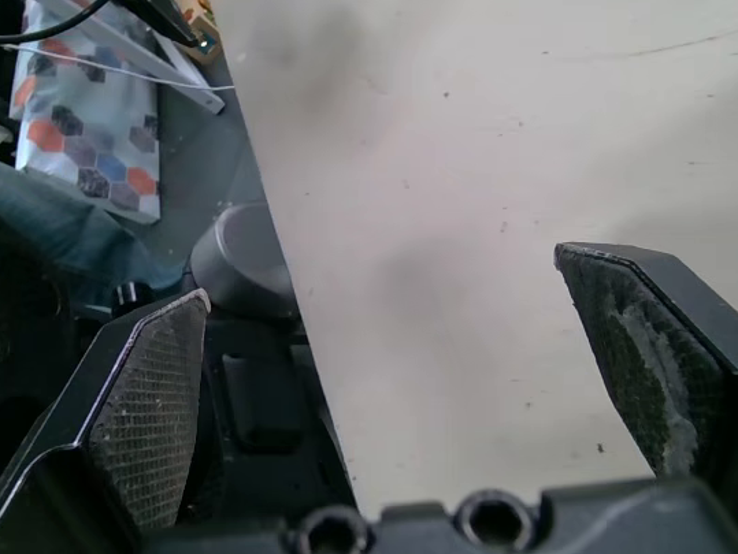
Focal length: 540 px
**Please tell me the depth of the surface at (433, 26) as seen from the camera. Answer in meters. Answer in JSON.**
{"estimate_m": 0.19}

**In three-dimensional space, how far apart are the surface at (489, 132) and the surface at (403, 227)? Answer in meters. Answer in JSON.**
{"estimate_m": 0.04}

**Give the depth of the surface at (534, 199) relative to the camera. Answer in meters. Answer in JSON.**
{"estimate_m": 0.15}

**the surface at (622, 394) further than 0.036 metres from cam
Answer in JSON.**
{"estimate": true}

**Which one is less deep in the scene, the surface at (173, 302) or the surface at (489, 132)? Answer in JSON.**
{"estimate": "surface at (173, 302)"}

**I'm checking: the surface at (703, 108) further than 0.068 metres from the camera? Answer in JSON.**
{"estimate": true}

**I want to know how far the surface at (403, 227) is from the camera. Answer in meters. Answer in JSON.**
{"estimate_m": 0.17}

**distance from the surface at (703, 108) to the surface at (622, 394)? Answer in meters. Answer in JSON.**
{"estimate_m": 0.09}

